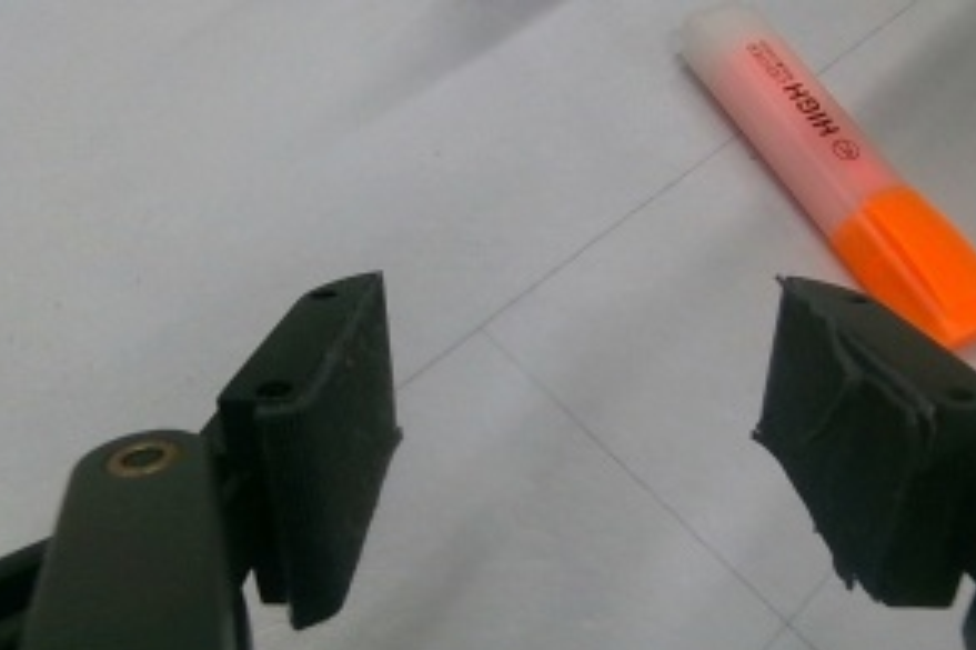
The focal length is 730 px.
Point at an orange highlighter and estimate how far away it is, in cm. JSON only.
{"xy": [917, 268], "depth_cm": 16.9}
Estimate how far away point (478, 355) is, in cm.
16.7
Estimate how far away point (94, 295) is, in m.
0.169
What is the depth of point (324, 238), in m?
0.181
